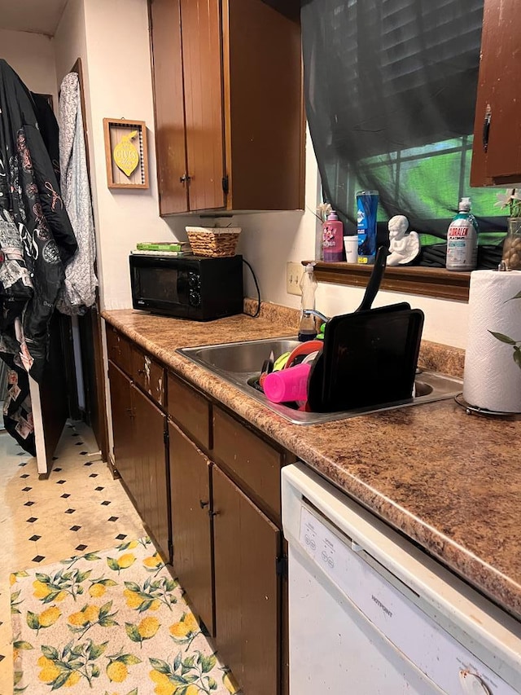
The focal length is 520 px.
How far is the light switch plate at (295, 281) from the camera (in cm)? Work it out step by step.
Endpoints: (295, 261), (293, 295)
Actual size ≈ 13.4 cm
Size in the image = √((295 - 293)² + (295 - 261)²) = 34 px
Depth = focal length · actual size / size in the image = 520 · 13.4 / 34 = 204.9 cm
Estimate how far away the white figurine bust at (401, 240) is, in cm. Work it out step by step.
Endpoints: (401, 215), (399, 265)
Actual size ≈ 14.8 cm
Size in the image = √((401 - 399)² + (265 - 215)²) = 50 px
Depth = focal length · actual size / size in the image = 520 · 14.8 / 50 = 153.9 cm
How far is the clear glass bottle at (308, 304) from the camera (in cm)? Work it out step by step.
Endpoints: (310, 263), (306, 340)
Actual size ≈ 27.3 cm
Size in the image = √((310 - 306)² + (340 - 263)²) = 77 px
Depth = focal length · actual size / size in the image = 520 · 27.3 / 77 = 184.4 cm
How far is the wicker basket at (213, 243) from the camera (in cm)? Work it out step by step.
Endpoints: (185, 231), (241, 232)
Actual size ≈ 24.4 cm
Size in the image = √((241 - 185)² + (232 - 231)²) = 56 px
Depth = focal length · actual size / size in the image = 520 · 24.4 / 56 = 226.6 cm
